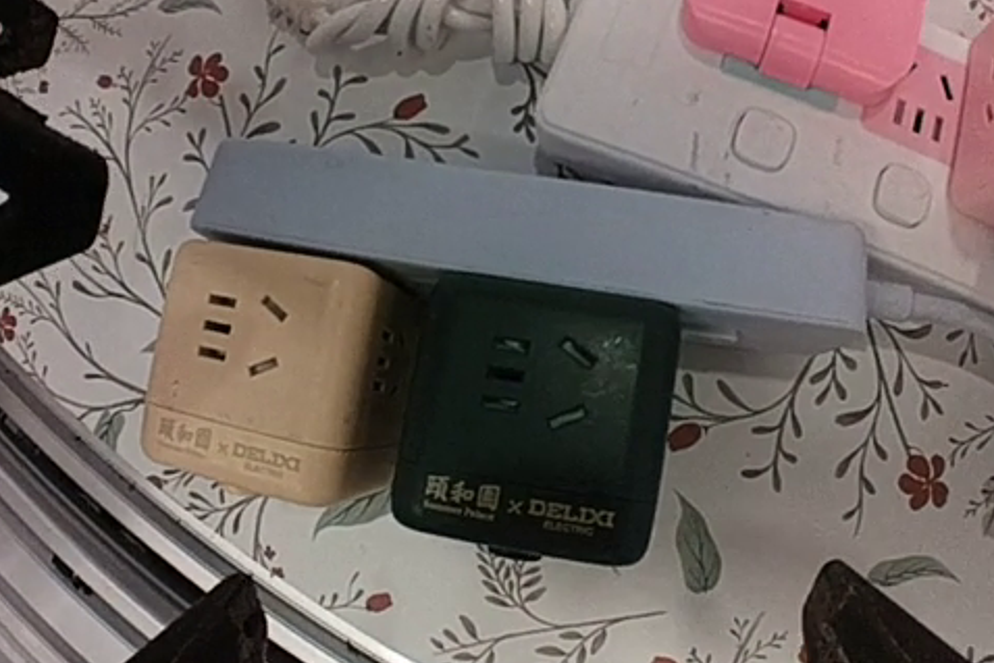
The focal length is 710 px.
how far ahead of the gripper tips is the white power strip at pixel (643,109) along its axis 12.0 centimetres
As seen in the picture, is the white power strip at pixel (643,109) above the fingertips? Yes
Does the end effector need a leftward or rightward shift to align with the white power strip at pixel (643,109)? Right
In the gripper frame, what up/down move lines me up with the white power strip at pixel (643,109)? Up by 4.4 centimetres
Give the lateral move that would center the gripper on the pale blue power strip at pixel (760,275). Right by 5.2 centimetres
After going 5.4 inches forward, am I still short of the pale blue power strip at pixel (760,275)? No
